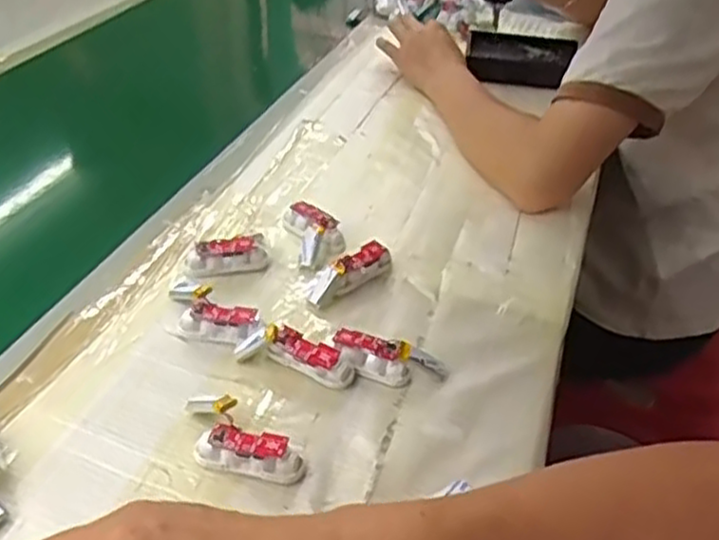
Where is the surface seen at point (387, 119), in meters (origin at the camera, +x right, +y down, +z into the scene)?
(0.030, -0.159, 0.795)

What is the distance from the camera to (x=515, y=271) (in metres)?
0.588

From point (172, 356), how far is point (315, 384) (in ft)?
0.321

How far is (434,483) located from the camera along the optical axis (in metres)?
0.433

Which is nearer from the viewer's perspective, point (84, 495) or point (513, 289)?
point (84, 495)

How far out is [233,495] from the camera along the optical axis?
0.414m

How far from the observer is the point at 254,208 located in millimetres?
640

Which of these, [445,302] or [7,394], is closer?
[7,394]

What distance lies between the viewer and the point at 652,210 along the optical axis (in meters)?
0.807

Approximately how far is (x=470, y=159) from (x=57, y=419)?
0.451m

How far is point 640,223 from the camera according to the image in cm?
82.1

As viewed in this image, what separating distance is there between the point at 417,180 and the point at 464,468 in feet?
1.041

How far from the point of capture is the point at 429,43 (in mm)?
817

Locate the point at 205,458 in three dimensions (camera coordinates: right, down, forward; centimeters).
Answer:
(-8.8, 10.7, 42.7)

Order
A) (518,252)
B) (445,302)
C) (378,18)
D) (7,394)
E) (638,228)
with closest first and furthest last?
(7,394), (445,302), (518,252), (638,228), (378,18)

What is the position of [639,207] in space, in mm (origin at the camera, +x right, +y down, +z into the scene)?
(301, -67, 811)

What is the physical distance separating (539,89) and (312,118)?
0.278m

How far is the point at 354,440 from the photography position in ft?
1.479

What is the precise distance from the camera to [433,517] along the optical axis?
30.6 cm

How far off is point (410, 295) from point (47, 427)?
263 mm

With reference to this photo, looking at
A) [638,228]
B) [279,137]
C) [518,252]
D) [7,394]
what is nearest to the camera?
[7,394]

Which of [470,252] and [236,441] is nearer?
[236,441]

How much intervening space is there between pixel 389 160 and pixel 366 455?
1.139 feet
